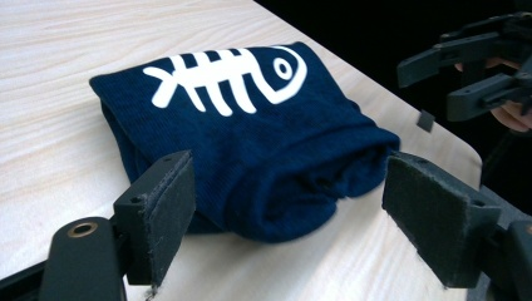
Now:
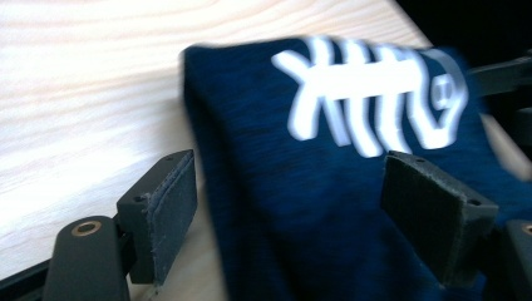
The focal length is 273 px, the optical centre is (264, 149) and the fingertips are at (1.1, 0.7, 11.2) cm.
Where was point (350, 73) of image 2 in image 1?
[202, 70]
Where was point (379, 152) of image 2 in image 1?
[232, 112]
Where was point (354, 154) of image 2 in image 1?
[216, 117]
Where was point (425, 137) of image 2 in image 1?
[270, 97]
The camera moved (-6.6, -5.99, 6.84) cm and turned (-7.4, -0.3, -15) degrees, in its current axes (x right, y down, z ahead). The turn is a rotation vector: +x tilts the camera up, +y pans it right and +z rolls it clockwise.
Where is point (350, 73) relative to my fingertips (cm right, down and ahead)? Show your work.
Match in image 1: (202, 70)
Lens distortion: small
Without the rotation = (202, 70) rotated by (7.4, 0.3, 15) degrees = (229, 16)
Disparity in x = 229 − 350 = -121 px
Pixels from centre = 229 − 264 = -35 px
Depth = (focal length × move right − pixels from centre × move ahead) ÷ disparity = (273 × (-6.6) − (-35) × 6.84) ÷ (-121) = (-1801.8 − (-239.4)) ÷ (-121) = -1562.4 ÷ (-121) = 12.9 cm
Right of the camera = (x − centre x) × depth ÷ focal length = (350 − 264) × 12.9 ÷ 273 = 4.1 cm
Down from the camera = (y − centre y) × depth ÷ focal length = (73 − 149) × 12.9 ÷ 273 = -3.6 cm
Offset = (right, down, depth) − fingertips = (4.1, -3.6, 12.9) − (1.1, 0.7, 11.2) = (3.0, -4.3, 1.7) cm
Between the fingers? no
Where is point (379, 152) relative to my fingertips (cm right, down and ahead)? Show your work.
Match in image 1: (232, 112)
Lens distortion: small
Without the rotation = (232, 112) rotated by (7.4, 0.3, 15) degrees = (248, 69)
Disparity in x = 248 − 379 = -131 px
Pixels from centre = 248 − 264 = -16 px
Depth = (focal length × move right − pixels from centre × move ahead) ÷ disparity = (273 × (-6.6) − (-16) × 6.84) ÷ (-131) = (-1801.8 − (-109.44)) ÷ (-131) = -1692.36 ÷ (-131) = 12.9 cm
Right of the camera = (x − centre x) × depth ÷ focal length = (379 − 264) × 12.9 ÷ 273 = 5.4 cm
Down from the camera = (y − centre y) × depth ÷ focal length = (152 − 149) × 12.9 ÷ 273 = 0.1 cm
Offset = (right, down, depth) − fingertips = (5.4, 0.1, 12.9) − (1.1, 0.7, 11.2) = (4.3, -0.6, 1.7) cm
Between the fingers? no
